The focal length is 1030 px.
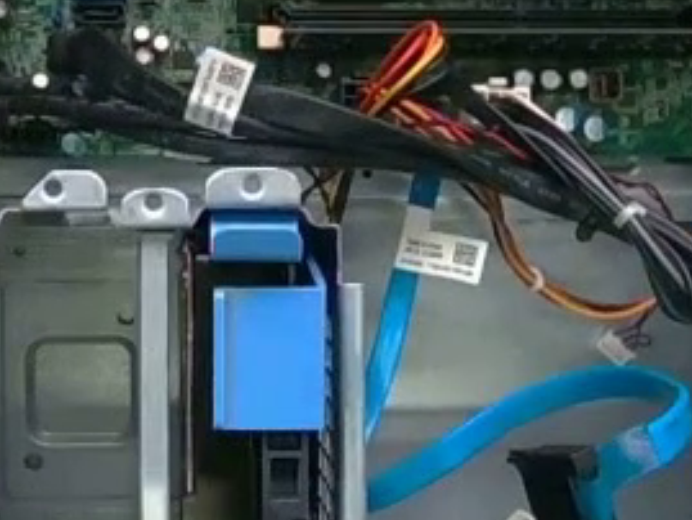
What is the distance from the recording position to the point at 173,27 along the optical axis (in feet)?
1.05

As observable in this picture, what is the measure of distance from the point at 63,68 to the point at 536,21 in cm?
14.9

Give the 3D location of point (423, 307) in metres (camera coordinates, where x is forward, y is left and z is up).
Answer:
(0.355, -0.025, -0.016)

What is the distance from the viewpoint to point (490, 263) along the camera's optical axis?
14.10 inches

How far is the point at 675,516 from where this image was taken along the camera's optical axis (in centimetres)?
37.2

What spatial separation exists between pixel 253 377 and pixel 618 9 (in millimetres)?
205

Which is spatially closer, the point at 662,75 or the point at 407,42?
the point at 407,42

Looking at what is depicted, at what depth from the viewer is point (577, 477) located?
16.7 centimetres

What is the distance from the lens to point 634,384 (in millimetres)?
229

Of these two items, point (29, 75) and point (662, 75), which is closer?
point (29, 75)

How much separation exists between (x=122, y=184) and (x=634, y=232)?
15.8 cm

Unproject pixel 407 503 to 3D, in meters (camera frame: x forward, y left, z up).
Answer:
(0.357, -0.020, -0.082)

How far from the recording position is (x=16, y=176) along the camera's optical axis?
12.76 inches

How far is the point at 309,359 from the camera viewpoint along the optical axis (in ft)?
0.63

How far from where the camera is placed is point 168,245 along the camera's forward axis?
0.19 metres

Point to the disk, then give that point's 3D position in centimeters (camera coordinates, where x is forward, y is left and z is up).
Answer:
(261, 348), at (18.9, 1.6, -1.6)

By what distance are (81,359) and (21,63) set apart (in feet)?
0.33
